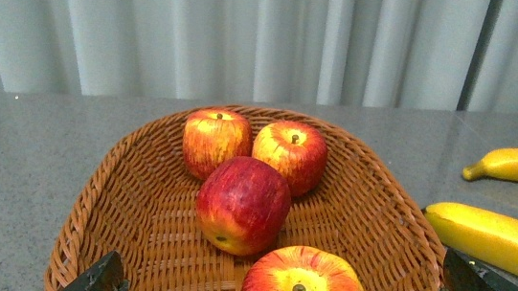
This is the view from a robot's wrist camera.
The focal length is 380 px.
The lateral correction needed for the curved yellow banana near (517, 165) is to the right.
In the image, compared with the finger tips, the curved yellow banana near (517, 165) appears higher.
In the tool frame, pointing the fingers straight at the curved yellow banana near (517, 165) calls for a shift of 305 millimeters right and 136 millimeters down.
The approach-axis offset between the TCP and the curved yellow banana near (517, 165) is 300 millimeters.
